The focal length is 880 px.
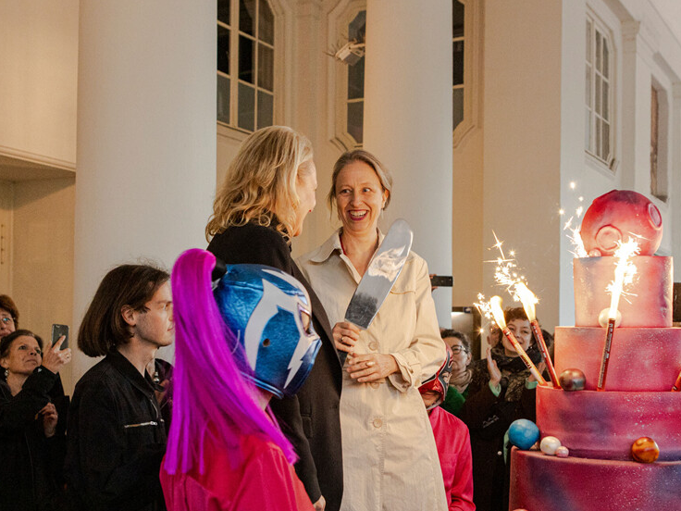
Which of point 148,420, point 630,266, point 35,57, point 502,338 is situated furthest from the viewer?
point 35,57

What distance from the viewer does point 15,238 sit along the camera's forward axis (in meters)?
7.84

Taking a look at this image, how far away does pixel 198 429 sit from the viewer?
1586 millimetres

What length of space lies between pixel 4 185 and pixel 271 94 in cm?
327

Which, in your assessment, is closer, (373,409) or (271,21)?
(373,409)

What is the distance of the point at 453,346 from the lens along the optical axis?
5.17 metres

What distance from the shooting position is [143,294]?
2.68 m

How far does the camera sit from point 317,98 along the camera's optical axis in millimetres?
10131

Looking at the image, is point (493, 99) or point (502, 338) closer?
point (502, 338)

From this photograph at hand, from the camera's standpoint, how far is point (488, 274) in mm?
8882

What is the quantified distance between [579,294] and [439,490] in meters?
0.90

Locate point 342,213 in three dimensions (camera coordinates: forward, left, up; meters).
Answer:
(2.82, -0.01, 0.13)

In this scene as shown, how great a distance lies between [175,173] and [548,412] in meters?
2.27

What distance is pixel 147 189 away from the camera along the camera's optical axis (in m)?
3.81

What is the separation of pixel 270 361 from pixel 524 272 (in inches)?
294

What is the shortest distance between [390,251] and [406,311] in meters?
0.21

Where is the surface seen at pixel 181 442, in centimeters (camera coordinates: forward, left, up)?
(159, 29, -34)

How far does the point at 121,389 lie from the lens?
258 cm

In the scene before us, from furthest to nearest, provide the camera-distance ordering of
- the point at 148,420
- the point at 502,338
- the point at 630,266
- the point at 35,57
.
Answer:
the point at 35,57 → the point at 502,338 → the point at 148,420 → the point at 630,266

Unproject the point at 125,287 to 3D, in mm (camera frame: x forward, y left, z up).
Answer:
(2688, 652, -97)

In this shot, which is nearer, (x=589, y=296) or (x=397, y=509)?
(x=589, y=296)

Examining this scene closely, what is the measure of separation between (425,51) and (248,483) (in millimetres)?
5140

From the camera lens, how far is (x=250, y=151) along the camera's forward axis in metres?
2.39
